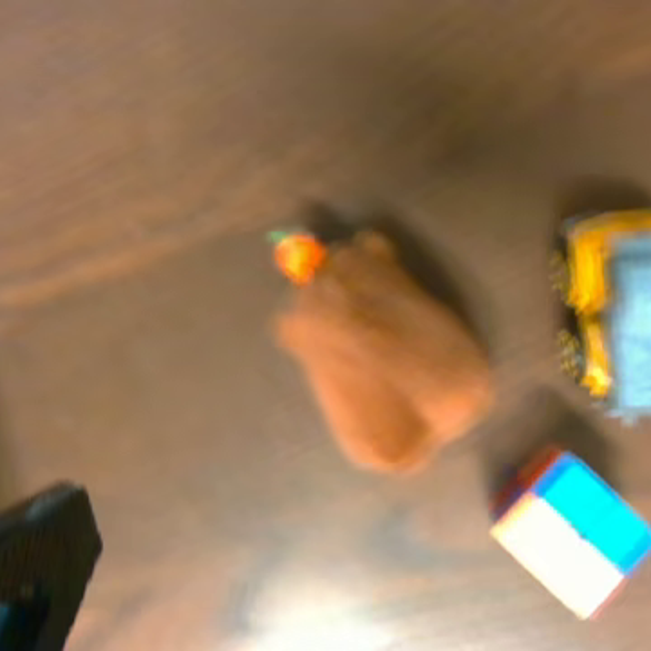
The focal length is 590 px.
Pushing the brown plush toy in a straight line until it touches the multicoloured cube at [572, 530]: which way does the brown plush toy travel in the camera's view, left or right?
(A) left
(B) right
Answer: (B) right
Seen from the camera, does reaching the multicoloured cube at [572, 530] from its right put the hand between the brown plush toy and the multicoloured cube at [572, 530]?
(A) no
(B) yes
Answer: (A) no
